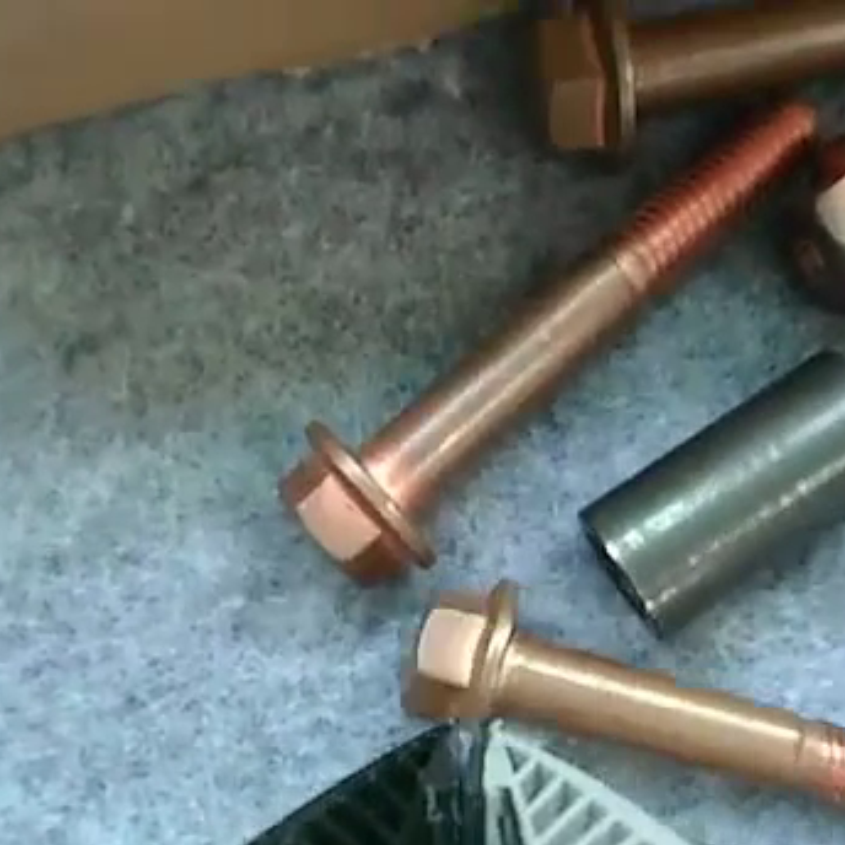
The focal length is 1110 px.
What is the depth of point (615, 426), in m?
0.13
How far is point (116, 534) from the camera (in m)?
0.13
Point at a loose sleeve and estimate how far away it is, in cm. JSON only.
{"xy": [752, 487], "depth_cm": 11.6}
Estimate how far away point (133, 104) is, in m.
0.12
